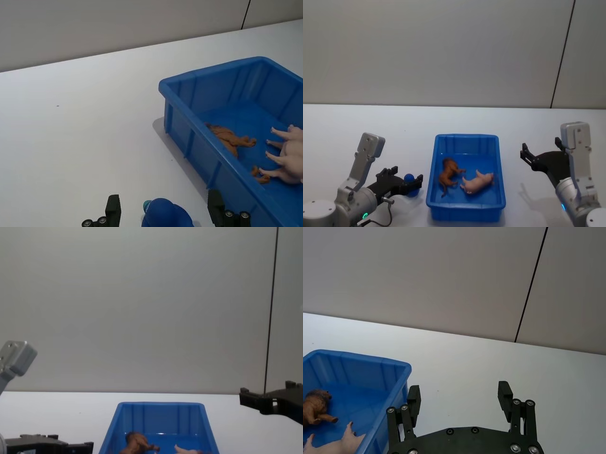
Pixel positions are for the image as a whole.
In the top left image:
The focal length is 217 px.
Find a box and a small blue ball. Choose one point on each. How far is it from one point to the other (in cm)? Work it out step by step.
Box: pixel (211, 73), depth: about 27.1 cm
Small blue ball: pixel (168, 223), depth: about 16.7 cm
Difference across the image: about 15.6 cm
Depth difference = 27.1 - 16.7 = 10.4 cm
Straight-line distance = sqrt(difference across the image^2 + depth difference^2) = sqrt(15.6^2 + 10.4^2) = 18.7 cm
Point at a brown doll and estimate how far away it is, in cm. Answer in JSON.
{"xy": [228, 138], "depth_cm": 23.5}
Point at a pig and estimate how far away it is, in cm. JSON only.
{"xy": [294, 154], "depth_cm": 23.2}
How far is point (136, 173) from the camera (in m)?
0.247
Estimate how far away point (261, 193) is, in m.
0.152
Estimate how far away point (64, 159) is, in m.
0.253
